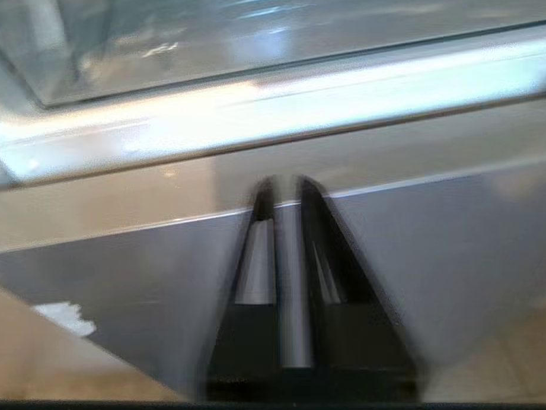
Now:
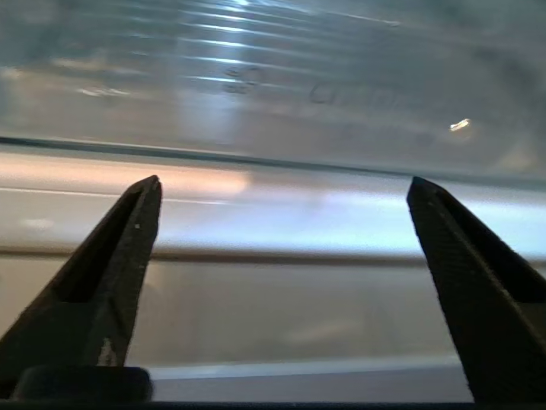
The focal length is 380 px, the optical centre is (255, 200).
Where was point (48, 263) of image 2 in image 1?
[149, 172]
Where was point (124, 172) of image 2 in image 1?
[177, 102]
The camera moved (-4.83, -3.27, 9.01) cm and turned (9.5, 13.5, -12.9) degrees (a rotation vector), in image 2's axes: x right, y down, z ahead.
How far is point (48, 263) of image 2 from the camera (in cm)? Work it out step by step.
Same point in image 1: (149, 172)
Lens distortion: small
With the camera's turn undone = (149, 172) rotated by (-9.5, -13.5, 12.9) degrees = (48, 199)
Disparity in y = 199 − 263 = -64 px
Pixels from centre = 199 − 200 = -1 px
Depth = (focal length × move down − pixels from centre × move ahead) / disparity = (380 × (-3.27) − (-1) × 9.01) / (-64) = (-1242.6 − (-9.01)) / (-64) = -1233.59 / (-64) = 19.3 cm
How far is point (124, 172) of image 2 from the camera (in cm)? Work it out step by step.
Same point in image 1: (177, 102)
Lens distortion: small
With the camera's turn undone = (177, 102) rotated by (-9.5, -13.5, 12.9) degrees = (101, 136)
Disparity in y = 136 − 172 = -36 px
Pixels from centre = 136 − 200 = -64 px
Depth = (focal length × move down − pixels from centre × move ahead) / disparity = (380 × (-3.27) − (-64) × 9.01) / (-36) = (-1242.6 − (-576.64)) / (-36) = -665.96 / (-36) = 18.5 cm
